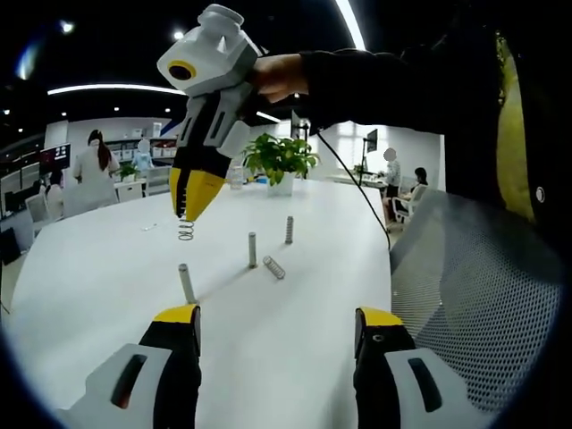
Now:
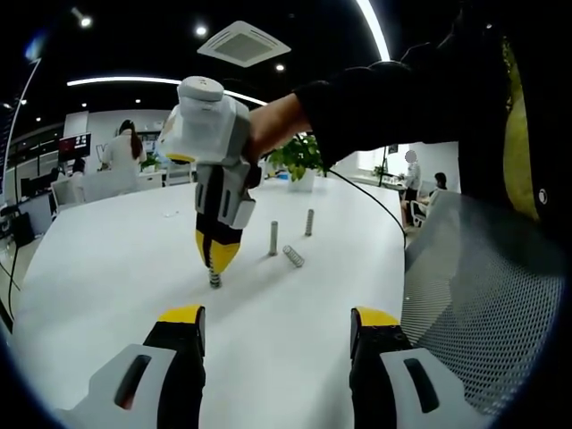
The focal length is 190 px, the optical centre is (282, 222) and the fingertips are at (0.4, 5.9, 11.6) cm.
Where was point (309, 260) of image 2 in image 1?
[290, 270]
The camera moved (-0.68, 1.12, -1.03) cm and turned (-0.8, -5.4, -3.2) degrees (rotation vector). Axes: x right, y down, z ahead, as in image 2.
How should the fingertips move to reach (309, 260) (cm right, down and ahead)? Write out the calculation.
Same point in image 1: (290, 270)
Lens distortion: small
With the camera's turn undone = (290, 270) rotated by (0.8, 5.4, 3.2) degrees = (305, 268)
Disparity in y = 268 - 260 = 8 px, too small to triangulate
Depth by eye ≈ 31.4 cm
Right of the camera ≈ 4.5 cm
Down from the camera ≈ 6.5 cm
From the fingertips = (right, down, depth) - fingertips = (4.5, 6.5, 31.4) - (0.4, 5.9, 11.6) = (4.1, 0.6, 19.8) cm
Between the fingers? no
